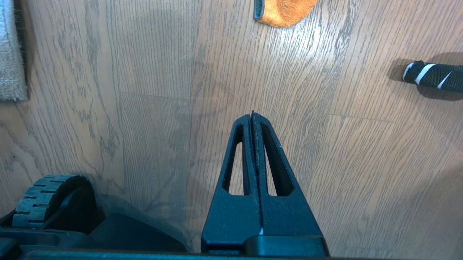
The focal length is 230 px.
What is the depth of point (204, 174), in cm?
47.9
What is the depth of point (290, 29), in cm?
37.7
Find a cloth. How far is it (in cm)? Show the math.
Position in the image: (277, 13)
Edges: (254, 13), (308, 13)
Apparent size = 308 - 254 = 54 px
Real size ~ 8.2 cm
Depth = focal length * real size / apparent size = 230 * 8.2 / 54 = 34.9 cm
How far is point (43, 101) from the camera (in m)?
0.430
